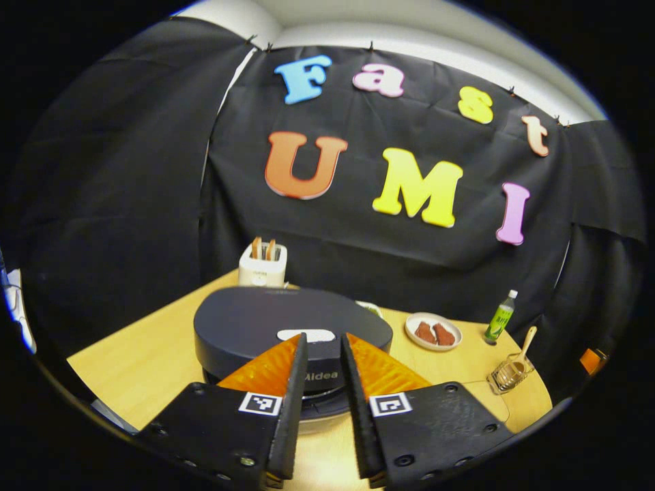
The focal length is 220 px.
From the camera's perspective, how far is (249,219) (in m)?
0.84

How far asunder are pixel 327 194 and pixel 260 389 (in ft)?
2.67

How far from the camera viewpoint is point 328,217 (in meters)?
0.84

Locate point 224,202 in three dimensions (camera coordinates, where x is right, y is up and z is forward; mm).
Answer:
(-440, 212, 842)

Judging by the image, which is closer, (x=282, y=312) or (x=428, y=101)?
(x=282, y=312)

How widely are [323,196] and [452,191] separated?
1.794 ft

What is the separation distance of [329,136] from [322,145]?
54 mm

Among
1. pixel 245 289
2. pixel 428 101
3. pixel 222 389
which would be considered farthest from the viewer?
pixel 428 101

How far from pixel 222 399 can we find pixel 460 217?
3.210 feet

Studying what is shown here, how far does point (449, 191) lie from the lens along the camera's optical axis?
0.78 m

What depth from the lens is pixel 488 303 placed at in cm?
78.9

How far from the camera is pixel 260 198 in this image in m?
0.83

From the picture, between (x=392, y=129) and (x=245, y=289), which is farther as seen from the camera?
(x=392, y=129)

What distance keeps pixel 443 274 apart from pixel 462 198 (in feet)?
1.26

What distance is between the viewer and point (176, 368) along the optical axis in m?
0.27

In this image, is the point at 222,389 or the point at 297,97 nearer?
the point at 222,389

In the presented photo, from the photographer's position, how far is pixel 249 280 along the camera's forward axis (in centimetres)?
50.4

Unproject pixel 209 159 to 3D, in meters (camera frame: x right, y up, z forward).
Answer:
(-0.513, 0.426, 0.772)

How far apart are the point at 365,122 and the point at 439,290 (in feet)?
2.88

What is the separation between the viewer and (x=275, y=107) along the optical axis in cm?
75.7

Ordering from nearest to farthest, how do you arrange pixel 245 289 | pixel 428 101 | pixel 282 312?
pixel 282 312 → pixel 245 289 → pixel 428 101

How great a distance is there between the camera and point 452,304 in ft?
2.76

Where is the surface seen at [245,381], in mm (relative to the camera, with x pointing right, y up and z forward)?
(-41, -75, 81)
